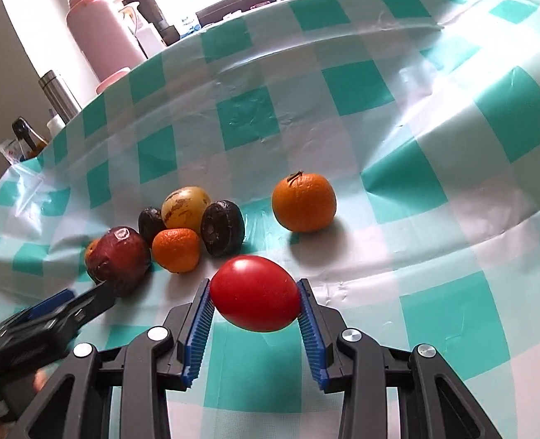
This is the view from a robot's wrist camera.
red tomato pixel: column 255, row 293
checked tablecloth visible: yes
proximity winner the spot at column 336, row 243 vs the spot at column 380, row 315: the spot at column 380, row 315
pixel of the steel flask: column 58, row 92
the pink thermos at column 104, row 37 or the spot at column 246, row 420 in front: the spot at column 246, row 420
